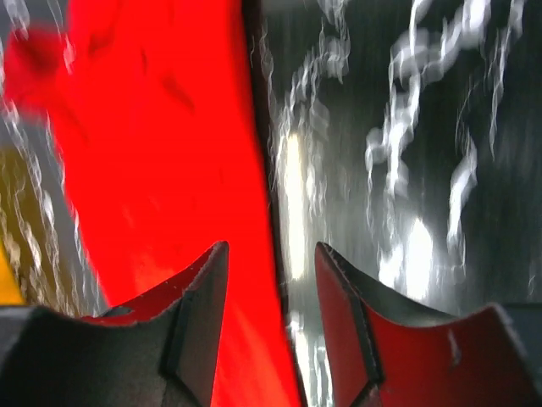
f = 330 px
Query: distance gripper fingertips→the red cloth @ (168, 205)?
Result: roughly 5.7 inches
